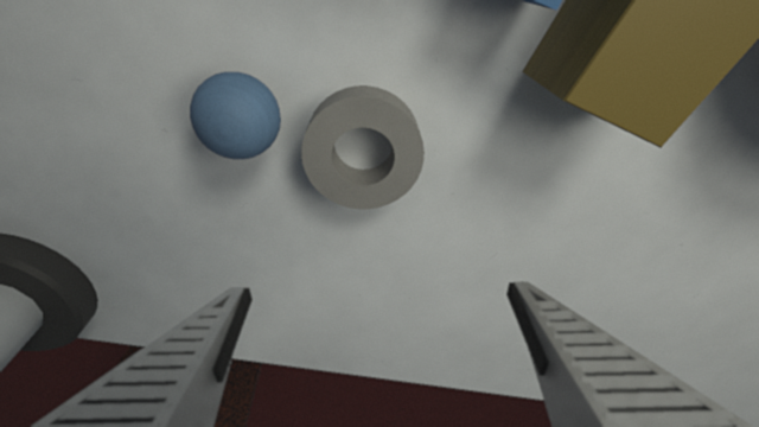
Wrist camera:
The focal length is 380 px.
Operator: Ignoring left-right and up-down, how far ahead of the fingers along the gripper's pointing direction is the ball, in centimetres? Answer in JSON.
Robot: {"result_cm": 8.3}
Operator: Sideways move to line up with the roll of tape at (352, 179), please. Give it in centimetres. Answer in JSON. Use signs: + is right.
Robot: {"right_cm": -1.3}
Operator: Is the gap between the fingertips and point (690, 120) smaller than 8.7cm? Answer in JSON.
Robot: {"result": false}
Operator: Say whether the ball is left of the gripper. Answer in JSON.
Robot: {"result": true}
Operator: Exercise: find the lateral displacement from the fingertips to point (638, 304). Give it in centimetres. Answer in JSON. Use signs: + is right.
Robot: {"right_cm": 19.5}
Operator: In the direction the gripper is pointing, how far off is the roll of tape, in centimetres? Answer in JSON.
Robot: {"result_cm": 10.7}
